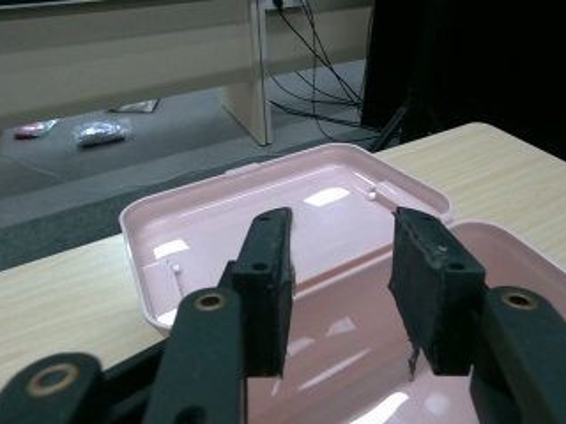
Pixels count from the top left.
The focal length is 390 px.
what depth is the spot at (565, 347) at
roughly 5.3 cm
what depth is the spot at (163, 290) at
roughly 24.1 cm
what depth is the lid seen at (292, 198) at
roughly 33.7 cm
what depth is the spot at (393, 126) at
roughly 145.6 cm
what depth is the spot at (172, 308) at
roughly 22.7 cm
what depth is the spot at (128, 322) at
roughly 34.5 cm
